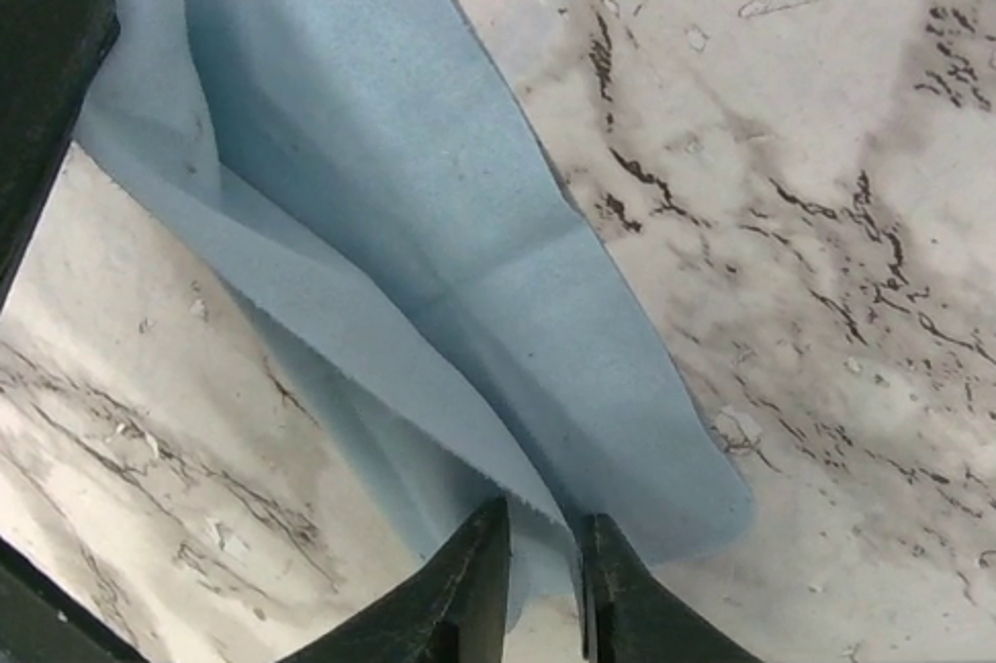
| the light-blue cloth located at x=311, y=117 left-right relation to gripper | left |
| gripper advance to level with the light-blue cloth | 38 mm |
